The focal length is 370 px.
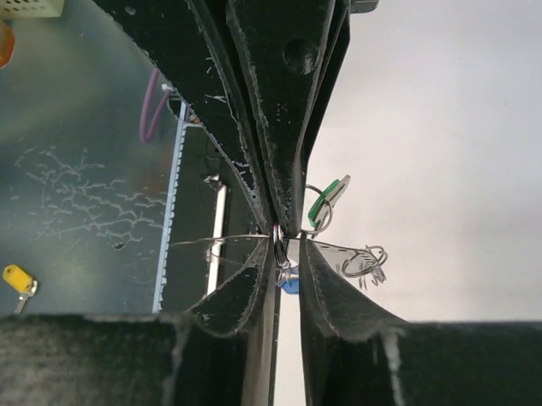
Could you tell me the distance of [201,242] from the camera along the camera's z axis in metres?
0.495

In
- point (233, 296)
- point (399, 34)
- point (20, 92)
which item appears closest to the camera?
point (233, 296)

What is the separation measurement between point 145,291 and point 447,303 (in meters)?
0.382

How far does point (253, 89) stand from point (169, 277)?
43.8cm

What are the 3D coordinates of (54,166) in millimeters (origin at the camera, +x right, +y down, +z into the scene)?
(-311, -53, 546)

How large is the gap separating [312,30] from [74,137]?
57.0 cm

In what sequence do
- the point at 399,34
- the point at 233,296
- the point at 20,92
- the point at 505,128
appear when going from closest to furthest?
1. the point at 233,296
2. the point at 505,128
3. the point at 399,34
4. the point at 20,92

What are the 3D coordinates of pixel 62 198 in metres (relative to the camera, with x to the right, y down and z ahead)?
(-0.293, -0.006, 0.533)

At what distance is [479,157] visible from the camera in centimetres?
48.0

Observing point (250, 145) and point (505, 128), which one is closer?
point (250, 145)

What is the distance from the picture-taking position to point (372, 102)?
1.696 ft

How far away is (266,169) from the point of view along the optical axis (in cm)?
11.3

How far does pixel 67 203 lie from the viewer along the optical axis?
53.0 cm

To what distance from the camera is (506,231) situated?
0.453 meters

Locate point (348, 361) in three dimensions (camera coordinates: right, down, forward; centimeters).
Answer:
(1.0, 2.0, 4.6)

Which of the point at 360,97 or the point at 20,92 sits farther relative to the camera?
the point at 20,92

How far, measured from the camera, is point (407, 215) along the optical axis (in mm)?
473

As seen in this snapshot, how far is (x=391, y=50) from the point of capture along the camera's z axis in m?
0.532

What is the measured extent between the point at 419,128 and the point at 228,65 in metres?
0.474

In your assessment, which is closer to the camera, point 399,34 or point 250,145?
point 250,145

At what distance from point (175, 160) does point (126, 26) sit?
46.4 centimetres

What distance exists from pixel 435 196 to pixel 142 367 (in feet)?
1.638

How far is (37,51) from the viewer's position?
1.972ft
